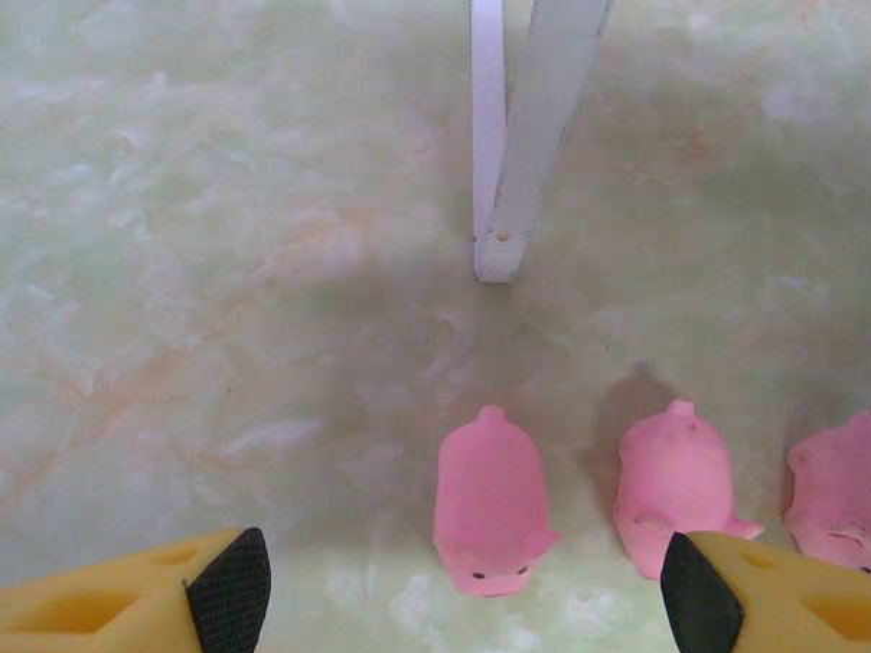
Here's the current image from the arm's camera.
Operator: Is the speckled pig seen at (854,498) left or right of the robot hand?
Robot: right
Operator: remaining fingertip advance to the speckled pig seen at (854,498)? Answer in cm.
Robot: 4.6cm
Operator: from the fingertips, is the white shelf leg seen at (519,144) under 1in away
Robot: no
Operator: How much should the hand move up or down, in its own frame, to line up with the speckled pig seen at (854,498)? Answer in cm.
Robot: 3.7cm down
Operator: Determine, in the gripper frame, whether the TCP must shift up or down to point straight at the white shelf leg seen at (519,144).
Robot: up
